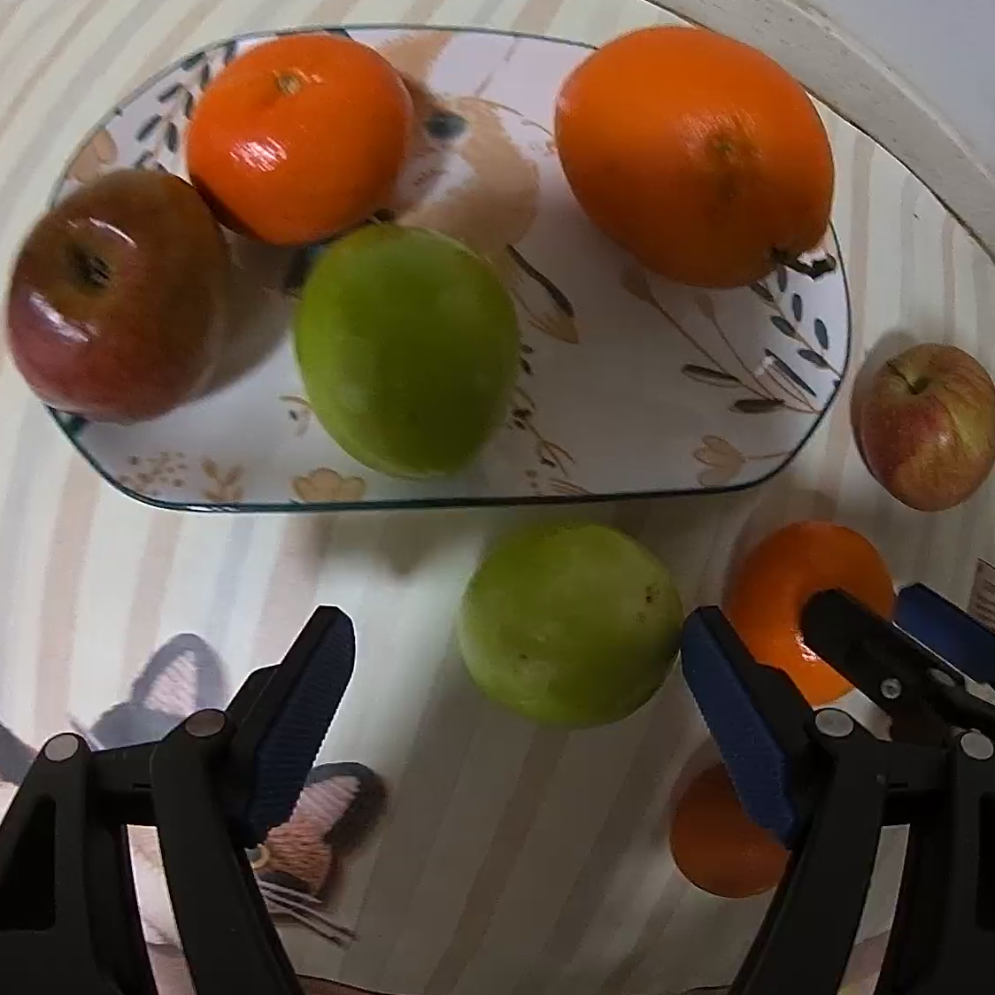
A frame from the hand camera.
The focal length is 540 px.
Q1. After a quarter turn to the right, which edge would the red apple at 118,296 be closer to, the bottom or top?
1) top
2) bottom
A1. 1)

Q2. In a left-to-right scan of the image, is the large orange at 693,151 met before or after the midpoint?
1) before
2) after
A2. 2)

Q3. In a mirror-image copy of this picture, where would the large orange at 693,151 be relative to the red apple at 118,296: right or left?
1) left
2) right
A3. 1)

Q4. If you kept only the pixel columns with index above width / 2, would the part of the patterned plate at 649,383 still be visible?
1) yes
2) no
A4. 1)

